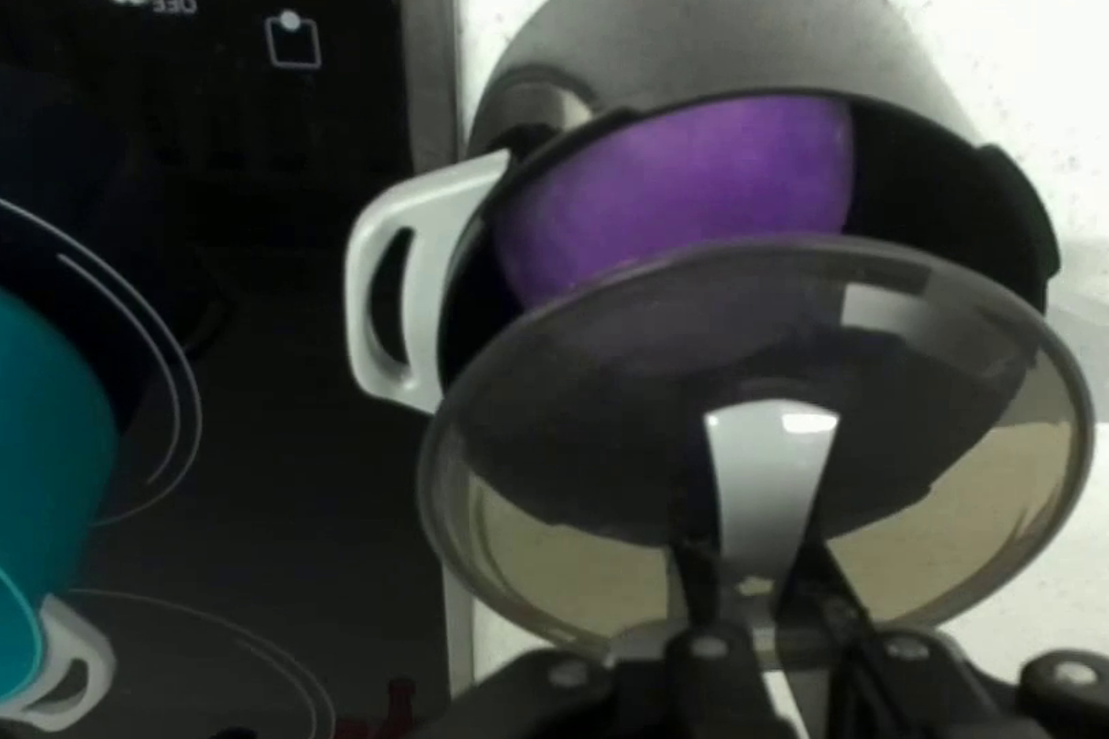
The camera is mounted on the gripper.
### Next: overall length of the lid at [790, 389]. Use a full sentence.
The actual length of the lid at [790, 389] is close to 103 millimetres.

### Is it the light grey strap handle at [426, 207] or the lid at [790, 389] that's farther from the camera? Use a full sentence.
Comparing the light grey strap handle at [426, 207] with the lid at [790, 389], the object at greater depth is the light grey strap handle.

